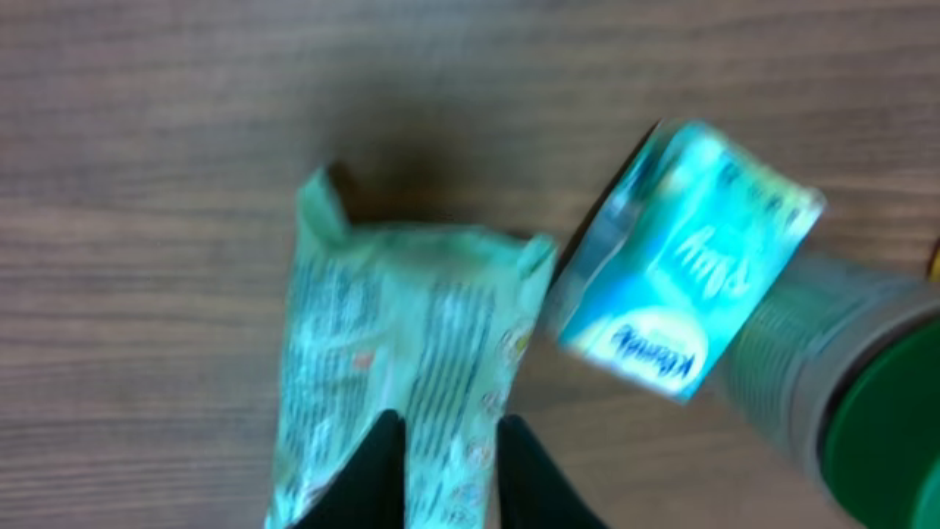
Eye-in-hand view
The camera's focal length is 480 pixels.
Relative to the gripper, the packet at x=702, y=221 is on the right.
Viewed through the wrist-mounted camera, the packet at x=702, y=221 is displaced vertically from the gripper's boresight by 27 millimetres up.
Along where the gripper points, the separation between its tips and the packet at x=702, y=221 is 53 millimetres.
